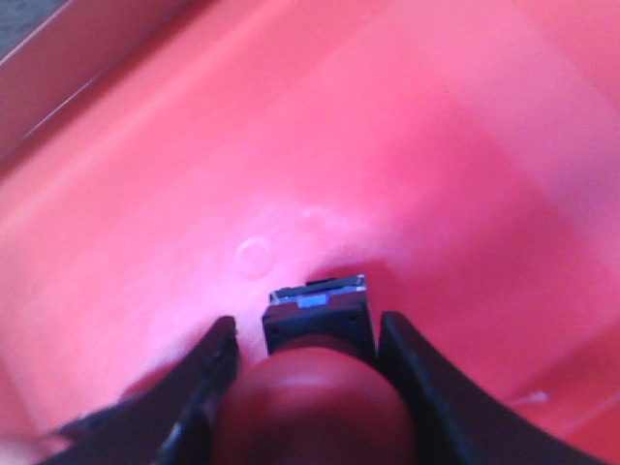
From the camera, how far is point (74, 103)? Spell it out. Twenty centimetres.
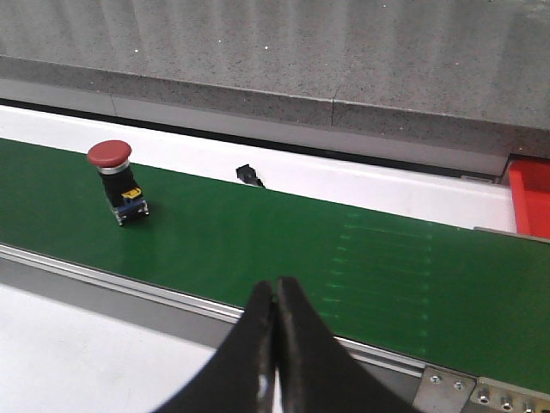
From the camera, how far is point (533, 114)? Spell it out. Fifty centimetres.
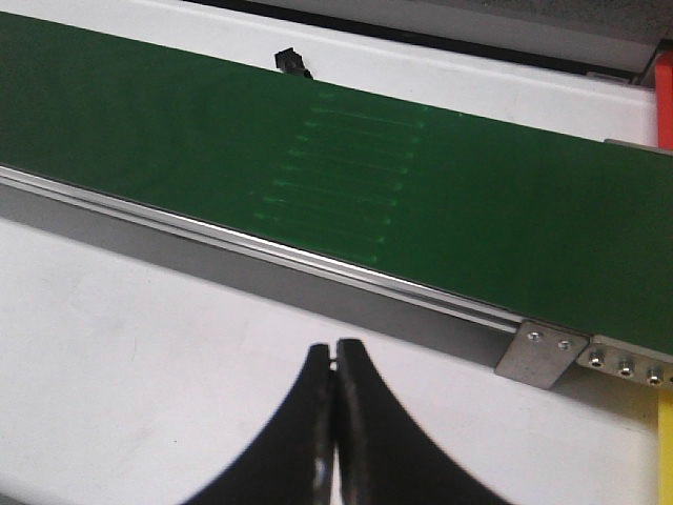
From the camera, how far is point (652, 327)? Spell it out. Twenty-seven centimetres.
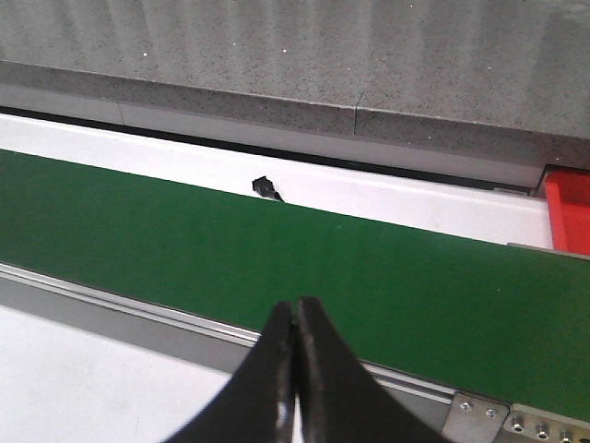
From the camera, how far is point (536, 318)? Spell it out. Thirty-four centimetres.
